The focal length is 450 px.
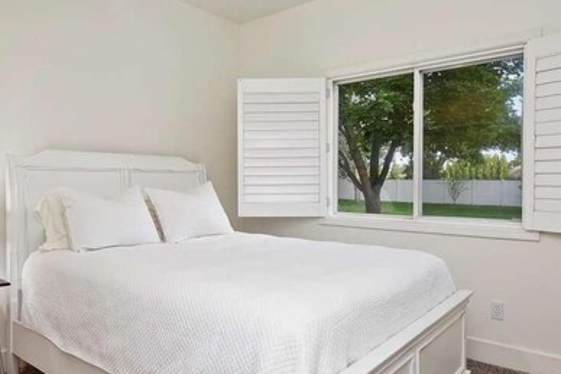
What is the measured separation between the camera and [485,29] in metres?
3.01

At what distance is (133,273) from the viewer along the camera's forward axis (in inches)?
75.9

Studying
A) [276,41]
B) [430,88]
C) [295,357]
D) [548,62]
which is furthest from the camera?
[276,41]

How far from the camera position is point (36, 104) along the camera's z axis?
285cm

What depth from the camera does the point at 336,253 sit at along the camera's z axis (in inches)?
95.9

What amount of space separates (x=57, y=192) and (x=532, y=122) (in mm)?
2933

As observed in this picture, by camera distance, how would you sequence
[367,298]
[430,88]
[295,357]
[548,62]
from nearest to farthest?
[295,357] → [367,298] → [548,62] → [430,88]

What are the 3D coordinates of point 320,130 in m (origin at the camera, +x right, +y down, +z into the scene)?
(0.33, -0.48, 3.79)

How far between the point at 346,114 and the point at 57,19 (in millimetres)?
2350

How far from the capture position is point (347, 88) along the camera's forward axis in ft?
12.8

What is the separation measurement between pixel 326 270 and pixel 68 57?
91.8 inches

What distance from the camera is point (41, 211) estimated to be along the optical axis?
8.82 ft

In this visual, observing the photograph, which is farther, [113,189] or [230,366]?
[113,189]

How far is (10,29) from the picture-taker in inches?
107

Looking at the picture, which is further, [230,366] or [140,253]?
[140,253]

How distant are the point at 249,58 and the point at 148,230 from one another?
223cm

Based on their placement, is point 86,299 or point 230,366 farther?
point 86,299

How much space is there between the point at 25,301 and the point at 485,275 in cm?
285

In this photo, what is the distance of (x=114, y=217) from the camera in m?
2.68

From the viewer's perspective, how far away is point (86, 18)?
123 inches

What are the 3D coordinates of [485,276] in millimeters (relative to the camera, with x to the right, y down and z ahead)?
(1352, 595, 3012)

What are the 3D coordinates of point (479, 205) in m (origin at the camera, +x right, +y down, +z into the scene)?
(1.39, 0.13, 3.19)

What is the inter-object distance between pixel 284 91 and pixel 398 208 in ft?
4.45
